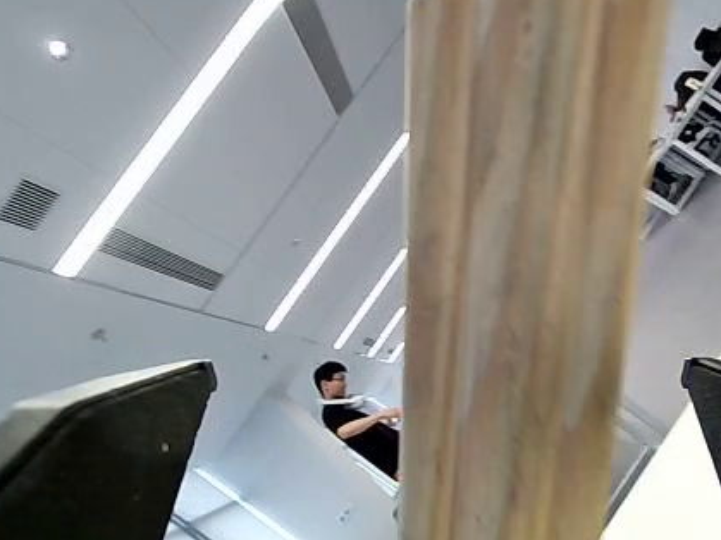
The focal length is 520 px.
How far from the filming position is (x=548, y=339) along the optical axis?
85mm

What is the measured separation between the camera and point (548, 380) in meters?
0.09

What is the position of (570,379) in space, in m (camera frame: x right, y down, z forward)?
(0.036, 0.019, 0.085)

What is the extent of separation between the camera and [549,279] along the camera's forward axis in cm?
8.5

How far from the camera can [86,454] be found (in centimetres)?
6.7

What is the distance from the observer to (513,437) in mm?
88

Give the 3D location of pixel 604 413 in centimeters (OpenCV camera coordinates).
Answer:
(4.2, 2.5, 8.4)

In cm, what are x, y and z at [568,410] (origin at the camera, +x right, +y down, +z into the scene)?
(3.6, 2.4, 8.5)

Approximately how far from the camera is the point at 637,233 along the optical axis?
0.08 m

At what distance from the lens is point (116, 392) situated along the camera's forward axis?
75 mm

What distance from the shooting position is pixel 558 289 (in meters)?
0.08

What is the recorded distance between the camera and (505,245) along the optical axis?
88mm

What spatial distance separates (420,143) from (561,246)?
32 millimetres
